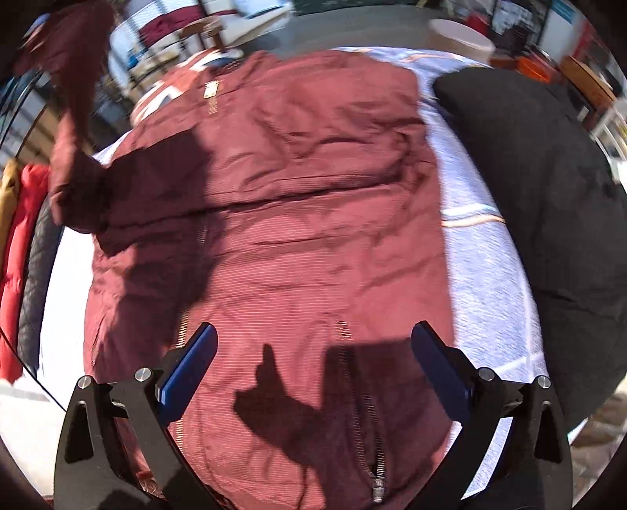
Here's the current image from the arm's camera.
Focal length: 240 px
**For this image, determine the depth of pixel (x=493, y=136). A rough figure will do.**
The distance from the camera to pixel (x=493, y=136) is 8in.

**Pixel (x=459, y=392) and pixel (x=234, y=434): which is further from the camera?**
Of pixel (x=459, y=392) and pixel (x=234, y=434), the camera is farther from pixel (x=234, y=434).

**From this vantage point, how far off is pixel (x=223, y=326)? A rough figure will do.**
Along the camera's viewing axis, pixel (x=223, y=326) is 8in out.

